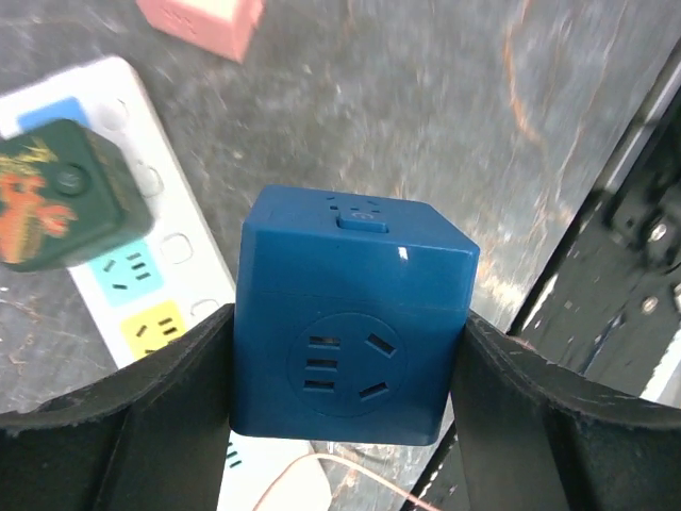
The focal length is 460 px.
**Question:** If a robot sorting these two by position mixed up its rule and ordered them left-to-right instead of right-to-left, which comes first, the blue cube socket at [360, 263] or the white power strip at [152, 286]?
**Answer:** The white power strip.

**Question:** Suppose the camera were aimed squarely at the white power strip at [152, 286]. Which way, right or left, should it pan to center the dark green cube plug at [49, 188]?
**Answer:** Left.

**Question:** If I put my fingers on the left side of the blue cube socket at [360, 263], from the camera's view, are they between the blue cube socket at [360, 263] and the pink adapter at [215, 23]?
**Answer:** Yes.

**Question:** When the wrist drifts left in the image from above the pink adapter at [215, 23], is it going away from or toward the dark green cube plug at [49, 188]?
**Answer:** Toward.

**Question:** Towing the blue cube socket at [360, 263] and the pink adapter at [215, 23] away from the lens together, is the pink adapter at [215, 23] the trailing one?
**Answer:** No.

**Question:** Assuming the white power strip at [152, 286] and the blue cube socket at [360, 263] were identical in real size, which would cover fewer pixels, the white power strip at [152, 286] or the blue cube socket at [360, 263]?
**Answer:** The white power strip.

